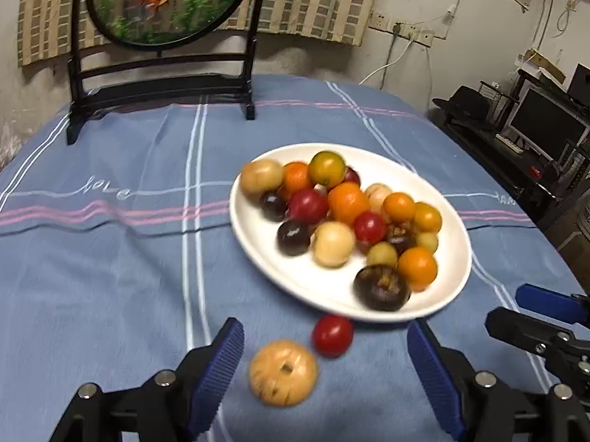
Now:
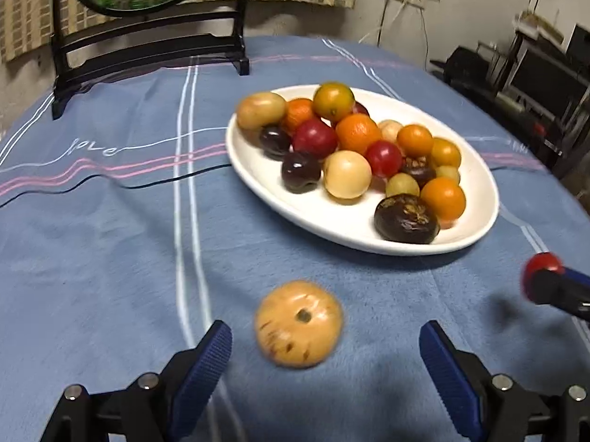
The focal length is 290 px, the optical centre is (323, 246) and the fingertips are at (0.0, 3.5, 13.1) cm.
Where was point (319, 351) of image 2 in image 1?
[297, 395]
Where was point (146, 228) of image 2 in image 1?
[159, 280]
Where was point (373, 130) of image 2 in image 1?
[361, 200]
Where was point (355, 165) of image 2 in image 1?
[340, 237]
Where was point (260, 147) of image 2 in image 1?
[260, 208]
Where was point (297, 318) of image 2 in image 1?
[281, 369]
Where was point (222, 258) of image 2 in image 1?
[223, 313]
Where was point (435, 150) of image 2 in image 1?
[417, 216]
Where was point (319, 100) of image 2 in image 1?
[314, 168]
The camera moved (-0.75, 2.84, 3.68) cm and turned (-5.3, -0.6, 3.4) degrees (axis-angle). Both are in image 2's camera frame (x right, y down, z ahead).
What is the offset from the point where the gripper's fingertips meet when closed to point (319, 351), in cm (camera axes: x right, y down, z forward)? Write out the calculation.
Same point in image 1: (297, 395)
Lens distortion: too large to triangulate
Depth by eye ≈ 13.0 cm
Right of the camera ≈ -0.2 cm
Down from the camera ≈ 4.9 cm
Offset = (right, down, depth) - fingertips = (-0.2, 4.9, 13.0) - (0.0, 3.5, 13.1) = (-0.2, 1.4, -0.1) cm
Is that point where the fingertips would close? maybe
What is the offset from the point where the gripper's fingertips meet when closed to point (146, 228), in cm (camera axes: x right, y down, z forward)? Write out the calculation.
Same point in image 1: (159, 280)
Lens distortion: too large to triangulate
Depth by eye ≈ 16.9 cm
Right of the camera ≈ -12.0 cm
Down from the camera ≈ -1.2 cm
Offset = (right, down, depth) - fingertips = (-12.0, -1.2, 16.9) - (0.0, 3.5, 13.1) = (-12.0, -4.7, 3.8) cm
Is that point where the fingertips would close? no
